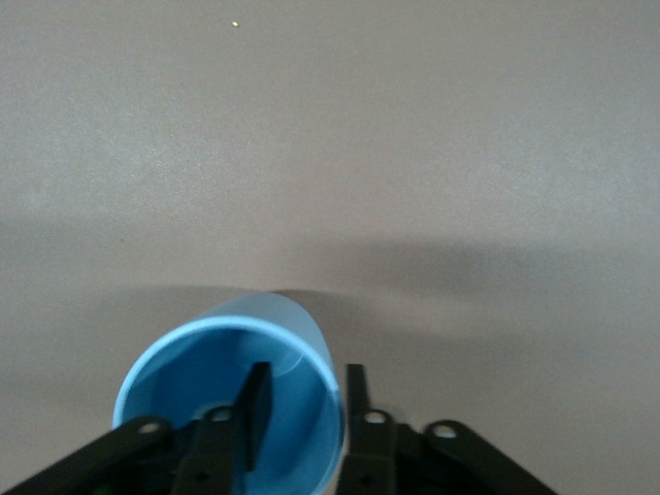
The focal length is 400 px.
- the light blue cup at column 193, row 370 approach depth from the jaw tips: 1.0 inches
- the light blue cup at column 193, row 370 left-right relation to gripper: Left
